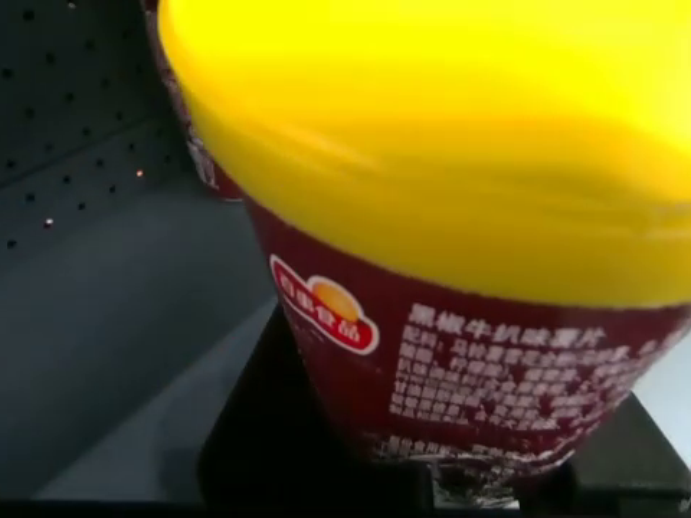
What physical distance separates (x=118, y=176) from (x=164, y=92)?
0.229 ft

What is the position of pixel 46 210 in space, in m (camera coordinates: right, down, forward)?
(-0.199, -0.032, 0.326)

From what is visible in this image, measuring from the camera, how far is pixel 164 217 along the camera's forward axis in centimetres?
36.4

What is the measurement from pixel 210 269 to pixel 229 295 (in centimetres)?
2.7

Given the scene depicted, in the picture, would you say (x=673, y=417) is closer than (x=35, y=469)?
No

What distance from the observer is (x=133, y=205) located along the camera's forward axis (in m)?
0.368

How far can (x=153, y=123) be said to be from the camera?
357mm

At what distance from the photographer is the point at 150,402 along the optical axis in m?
0.273

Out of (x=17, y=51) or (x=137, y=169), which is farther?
(x=137, y=169)

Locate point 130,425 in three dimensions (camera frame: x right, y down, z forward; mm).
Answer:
(-118, 91, 263)

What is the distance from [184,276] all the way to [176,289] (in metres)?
0.012

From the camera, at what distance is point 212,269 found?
0.338m

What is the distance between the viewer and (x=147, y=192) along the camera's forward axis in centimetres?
37.6

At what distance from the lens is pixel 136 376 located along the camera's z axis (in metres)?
0.283

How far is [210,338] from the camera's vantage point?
30.3 cm

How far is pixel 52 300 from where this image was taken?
31.0 cm

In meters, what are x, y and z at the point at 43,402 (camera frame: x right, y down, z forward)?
(-0.167, 0.080, 0.269)

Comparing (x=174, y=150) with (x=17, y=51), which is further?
(x=174, y=150)

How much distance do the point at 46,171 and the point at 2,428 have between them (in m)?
0.158

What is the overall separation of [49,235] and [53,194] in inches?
1.11

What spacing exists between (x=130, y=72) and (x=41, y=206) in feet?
0.352
